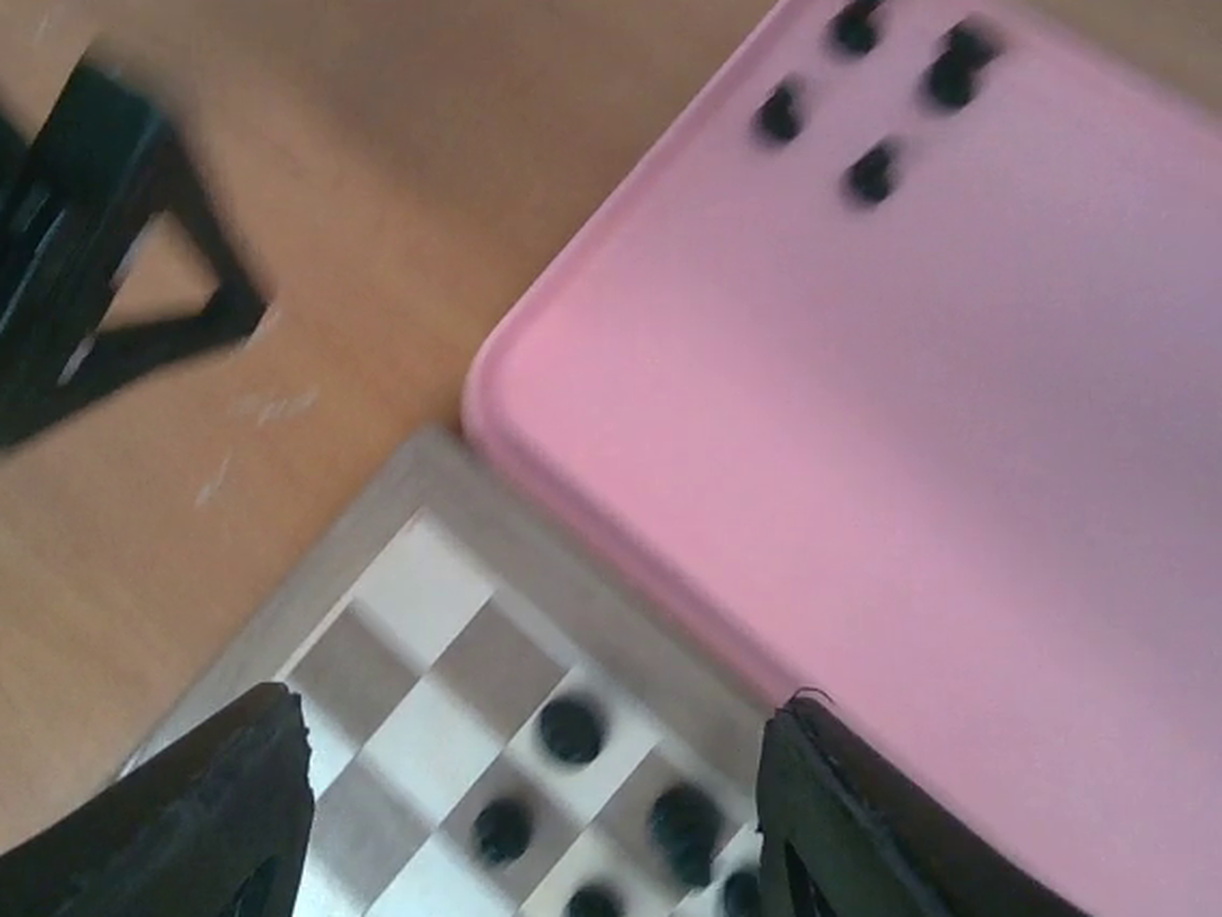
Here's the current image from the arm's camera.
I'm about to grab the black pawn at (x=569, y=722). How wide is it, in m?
0.018 m

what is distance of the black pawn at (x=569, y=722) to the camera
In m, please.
0.233 m

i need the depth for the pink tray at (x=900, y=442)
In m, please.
0.259 m

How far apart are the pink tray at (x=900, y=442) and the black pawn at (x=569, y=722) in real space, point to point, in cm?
13.1 cm

